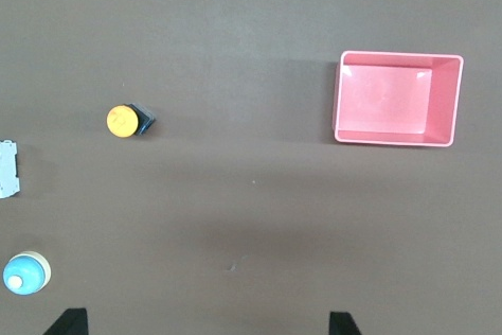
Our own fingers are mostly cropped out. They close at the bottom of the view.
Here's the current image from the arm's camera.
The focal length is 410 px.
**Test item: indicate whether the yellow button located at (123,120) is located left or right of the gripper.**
Left, I think.

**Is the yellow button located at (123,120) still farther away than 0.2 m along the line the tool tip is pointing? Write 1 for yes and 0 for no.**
1

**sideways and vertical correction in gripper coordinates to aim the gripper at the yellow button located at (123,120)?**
It's 0.130 m left and 0.084 m up in the gripper's frame.

